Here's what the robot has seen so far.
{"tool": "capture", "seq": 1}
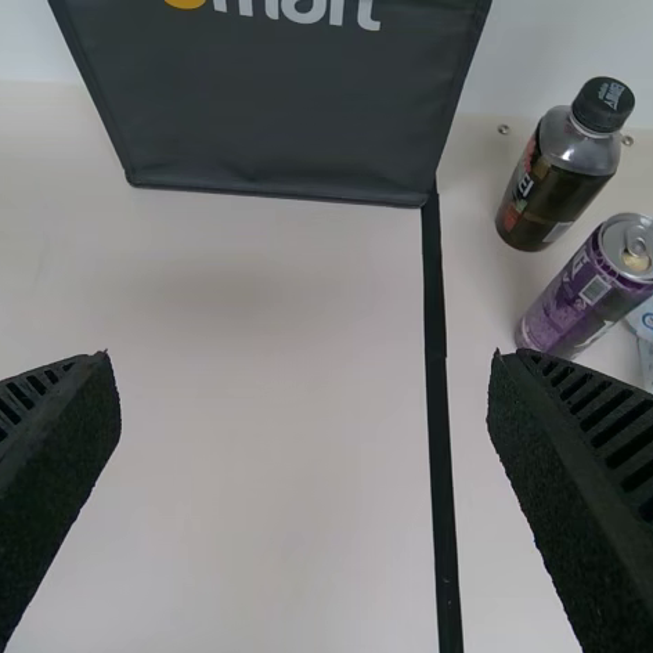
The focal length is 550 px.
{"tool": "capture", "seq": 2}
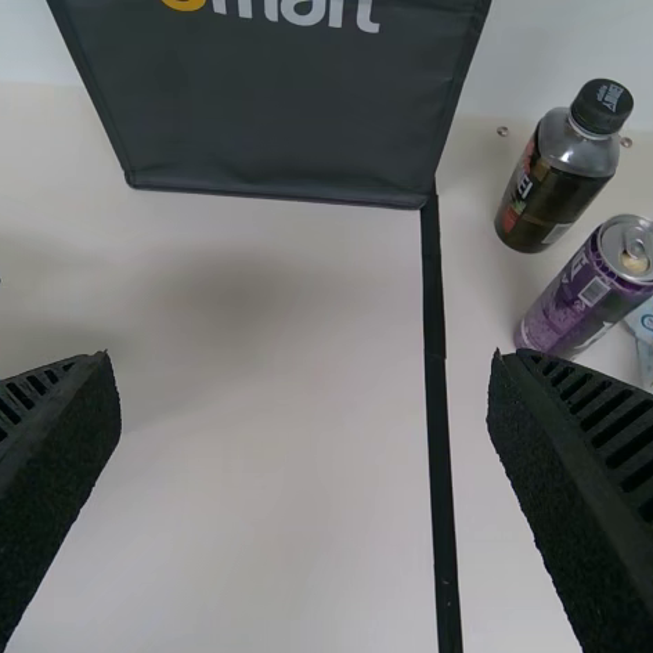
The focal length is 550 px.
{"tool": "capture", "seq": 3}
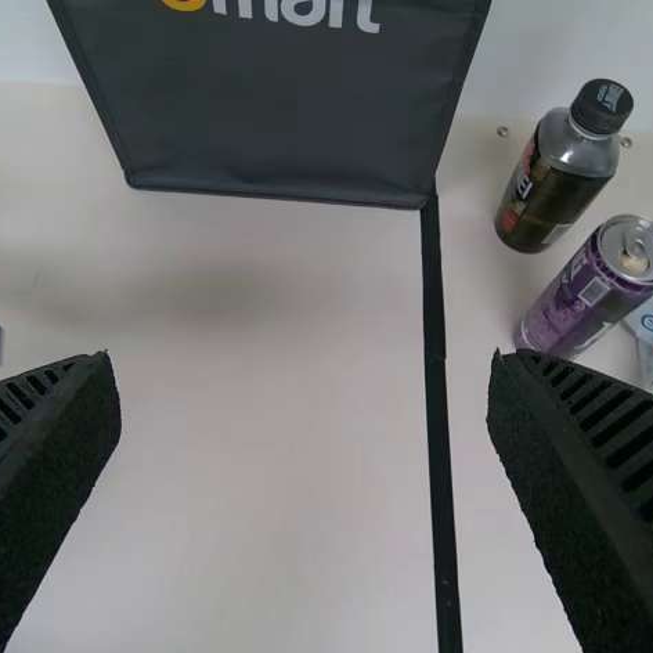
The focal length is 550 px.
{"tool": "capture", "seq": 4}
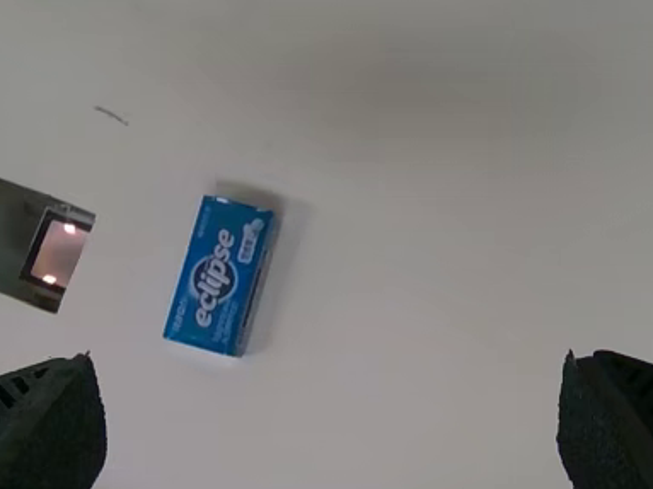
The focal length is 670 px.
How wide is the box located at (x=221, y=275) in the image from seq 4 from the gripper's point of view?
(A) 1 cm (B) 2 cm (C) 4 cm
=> C
